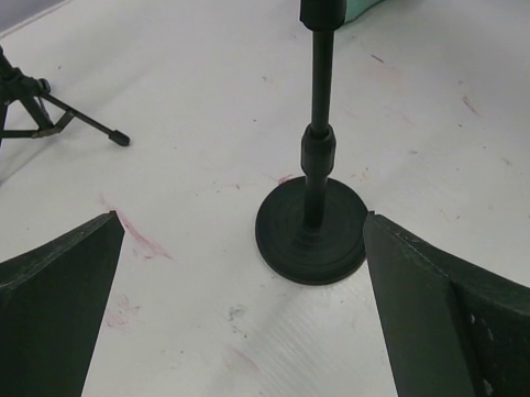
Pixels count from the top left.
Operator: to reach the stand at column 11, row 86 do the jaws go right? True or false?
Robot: False.
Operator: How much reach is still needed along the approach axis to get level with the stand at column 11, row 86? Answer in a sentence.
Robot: Along the tool axis, the stand at column 11, row 86 sits beyond the tool tip by 251 mm.
